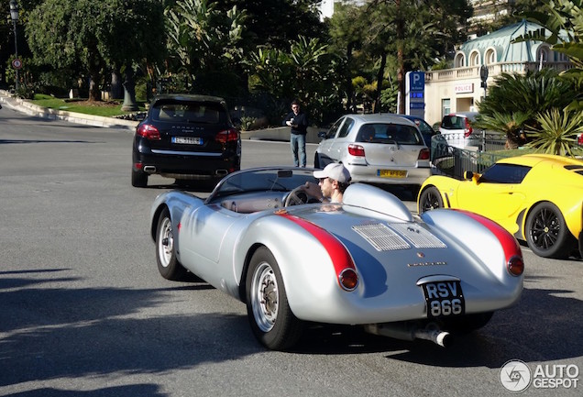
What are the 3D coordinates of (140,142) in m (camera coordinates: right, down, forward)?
(-2.87, -1.07, 16.53)

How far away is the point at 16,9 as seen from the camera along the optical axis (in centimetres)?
5506

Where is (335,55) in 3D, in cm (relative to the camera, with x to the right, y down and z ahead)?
(255, -839, 5091)

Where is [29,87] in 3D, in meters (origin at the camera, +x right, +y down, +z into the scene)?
(-20.17, -8.55, 66.88)

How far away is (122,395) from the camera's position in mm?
5027

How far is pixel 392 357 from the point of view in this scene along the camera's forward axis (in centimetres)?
595

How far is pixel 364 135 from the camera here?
1686cm

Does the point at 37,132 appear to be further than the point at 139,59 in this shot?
No

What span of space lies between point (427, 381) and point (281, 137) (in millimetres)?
38247

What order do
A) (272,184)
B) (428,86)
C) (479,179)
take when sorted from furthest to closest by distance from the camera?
(428,86) > (479,179) > (272,184)

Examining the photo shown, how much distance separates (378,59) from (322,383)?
7009 centimetres

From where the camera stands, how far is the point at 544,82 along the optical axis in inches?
742

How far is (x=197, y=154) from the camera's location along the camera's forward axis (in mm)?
16453

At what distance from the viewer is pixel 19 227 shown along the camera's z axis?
1174 cm

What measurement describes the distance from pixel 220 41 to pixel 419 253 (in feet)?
137

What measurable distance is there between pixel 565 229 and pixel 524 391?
5.23 m

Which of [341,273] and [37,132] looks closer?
[341,273]

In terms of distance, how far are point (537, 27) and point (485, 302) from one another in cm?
6499

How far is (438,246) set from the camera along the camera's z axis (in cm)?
611

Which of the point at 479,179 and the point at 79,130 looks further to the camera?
the point at 79,130

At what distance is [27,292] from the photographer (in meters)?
7.88

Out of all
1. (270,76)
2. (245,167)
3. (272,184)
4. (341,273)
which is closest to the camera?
(341,273)

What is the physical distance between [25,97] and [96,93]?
11.1 meters
